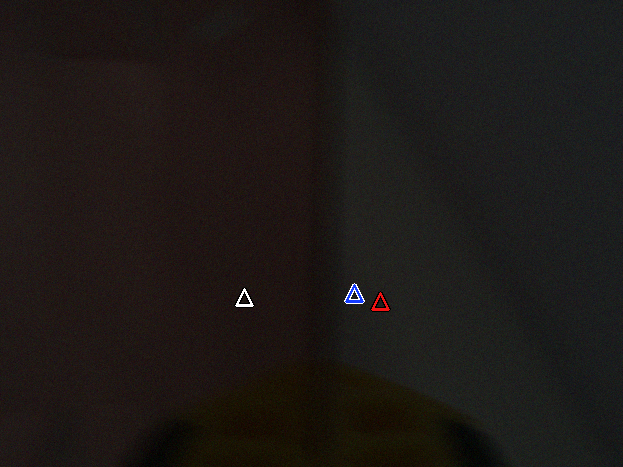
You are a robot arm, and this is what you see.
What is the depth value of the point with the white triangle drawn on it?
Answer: 108 mm
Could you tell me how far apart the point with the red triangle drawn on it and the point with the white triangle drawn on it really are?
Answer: 241 mm
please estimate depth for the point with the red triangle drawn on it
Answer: 333 mm
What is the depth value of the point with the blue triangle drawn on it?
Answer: 319 mm
